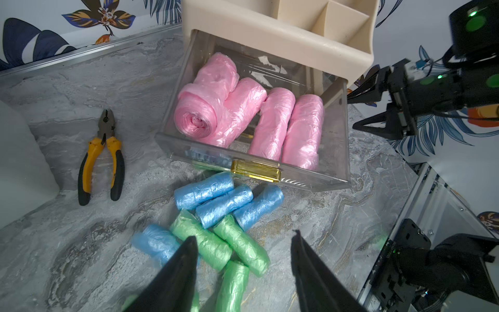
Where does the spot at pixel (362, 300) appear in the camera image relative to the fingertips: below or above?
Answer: below
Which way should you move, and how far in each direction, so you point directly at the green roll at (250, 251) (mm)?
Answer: right by 8 mm, then down by 186 mm
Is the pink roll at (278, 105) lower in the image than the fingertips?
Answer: no
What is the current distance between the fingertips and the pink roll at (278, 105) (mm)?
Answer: roughly 151 mm
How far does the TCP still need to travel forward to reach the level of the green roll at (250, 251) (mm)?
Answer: roughly 122 mm
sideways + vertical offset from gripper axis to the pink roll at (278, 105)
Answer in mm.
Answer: right by 38 mm, then up by 37 mm
